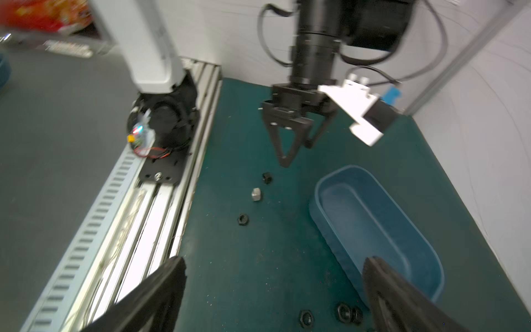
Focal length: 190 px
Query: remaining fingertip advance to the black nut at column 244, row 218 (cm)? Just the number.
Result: 22.1
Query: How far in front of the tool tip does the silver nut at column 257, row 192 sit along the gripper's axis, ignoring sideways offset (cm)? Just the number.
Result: 26.7
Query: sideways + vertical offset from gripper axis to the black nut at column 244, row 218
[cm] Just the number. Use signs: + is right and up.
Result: (-5.4, -17.0)
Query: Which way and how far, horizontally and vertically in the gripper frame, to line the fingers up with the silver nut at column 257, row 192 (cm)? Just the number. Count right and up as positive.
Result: (-3.0, -14.5)
